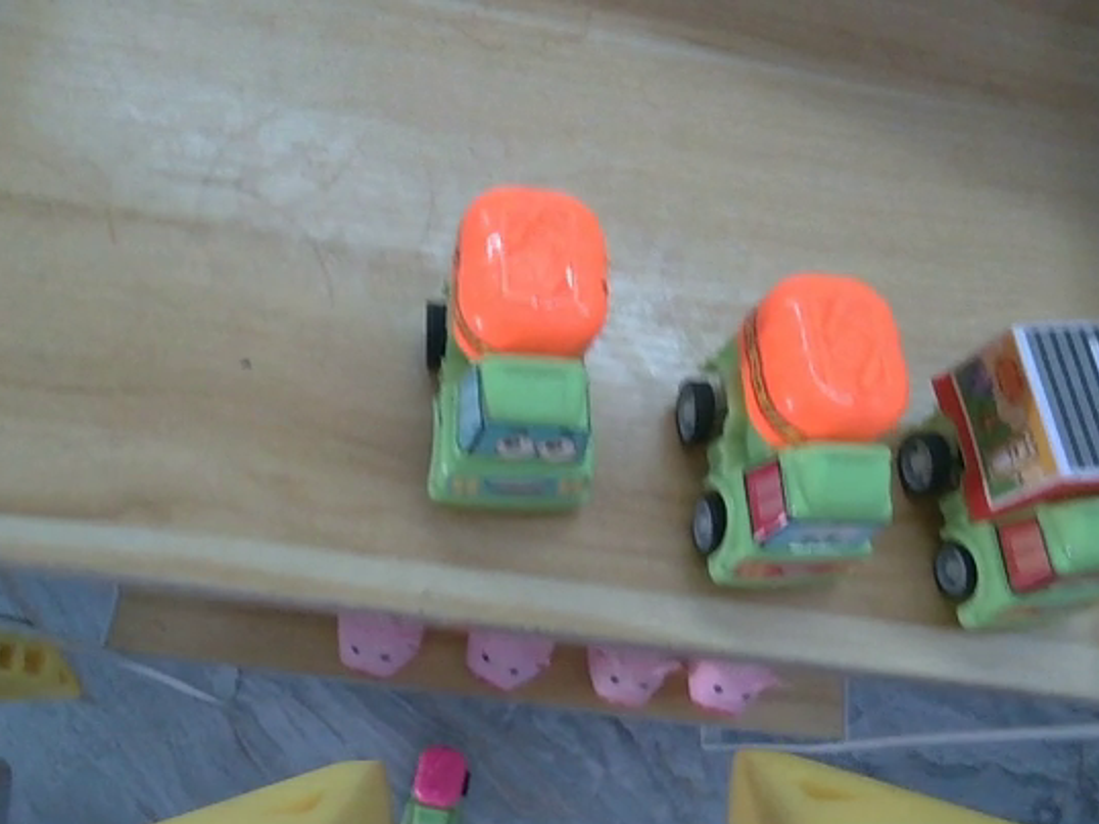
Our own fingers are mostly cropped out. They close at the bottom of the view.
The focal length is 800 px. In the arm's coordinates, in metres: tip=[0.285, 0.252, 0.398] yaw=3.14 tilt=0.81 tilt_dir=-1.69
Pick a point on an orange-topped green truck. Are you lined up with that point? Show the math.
Orange-topped green truck: at (791, 407)
Spot straight below the gripper: (476, 796)
Offset right in the picture ~ 0.041 m
Offset up in the picture ~ 0.059 m
Picture right, in the arm's axes = (cos(yaw), sin(yaw)) = (cos(3.14), sin(3.14)) = (-1.000, 0.002)
Picture up, in the arm's axes = (-sin(yaw), cos(yaw)) = (-0.002, -1.000)
Move = offset right * picture right + offset up * picture up = 0.041 * (-1.000, 0.002) + 0.059 * (-0.002, -1.000) = (-0.041, -0.059) m
Target = tip + move = (0.285, 0.252) + (-0.041, -0.059) = (0.244, 0.193) m
Distance to move = sqrt((-0.041)**2 + (-0.059)**2) = 0.072 m
Lined up (within 0.02 m)? 0.072 >= 0.02, so no
